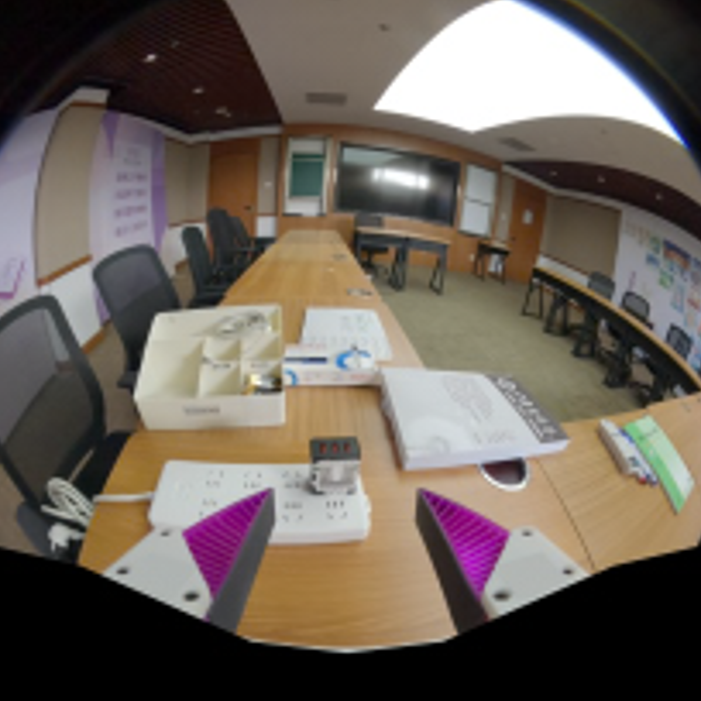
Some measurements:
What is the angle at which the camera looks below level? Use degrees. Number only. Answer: 27
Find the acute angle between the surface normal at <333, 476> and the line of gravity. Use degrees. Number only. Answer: 89
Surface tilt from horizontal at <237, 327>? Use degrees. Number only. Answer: 20
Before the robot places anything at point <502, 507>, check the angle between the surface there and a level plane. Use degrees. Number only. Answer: 0
